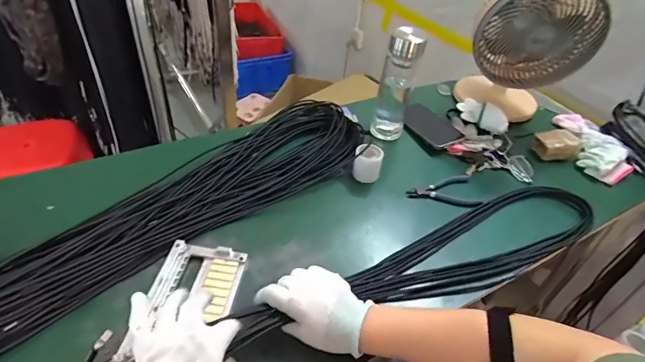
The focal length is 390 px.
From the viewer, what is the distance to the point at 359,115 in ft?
2.686

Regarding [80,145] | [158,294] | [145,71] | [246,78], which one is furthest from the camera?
[246,78]

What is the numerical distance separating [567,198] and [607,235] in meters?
0.282

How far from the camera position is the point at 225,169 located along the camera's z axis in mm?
644

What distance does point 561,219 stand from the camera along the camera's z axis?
0.679 m

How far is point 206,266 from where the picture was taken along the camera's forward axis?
0.523 metres

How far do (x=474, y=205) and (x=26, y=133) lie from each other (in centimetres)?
126.9

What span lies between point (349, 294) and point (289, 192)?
225 millimetres

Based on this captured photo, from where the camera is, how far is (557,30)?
770 millimetres

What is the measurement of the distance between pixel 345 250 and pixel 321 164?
0.164 meters

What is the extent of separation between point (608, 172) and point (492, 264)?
0.382 m

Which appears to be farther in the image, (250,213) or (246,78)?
(246,78)

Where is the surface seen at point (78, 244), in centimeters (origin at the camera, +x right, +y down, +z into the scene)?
(-31.5, 8.2, 50.7)

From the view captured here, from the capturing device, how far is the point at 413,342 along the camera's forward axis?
0.417m

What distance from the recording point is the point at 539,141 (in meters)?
0.807

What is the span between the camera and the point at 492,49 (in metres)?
0.798

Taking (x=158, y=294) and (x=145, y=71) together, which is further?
(x=145, y=71)

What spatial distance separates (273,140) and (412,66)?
0.286m

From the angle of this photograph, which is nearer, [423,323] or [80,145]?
[423,323]

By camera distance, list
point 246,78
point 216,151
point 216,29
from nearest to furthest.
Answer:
point 216,151, point 216,29, point 246,78

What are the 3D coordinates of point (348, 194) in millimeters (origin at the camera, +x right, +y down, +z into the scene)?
(46, 23, 678)

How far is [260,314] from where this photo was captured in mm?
452

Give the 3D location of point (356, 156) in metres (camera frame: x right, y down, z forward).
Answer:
(0.058, -0.041, 0.668)
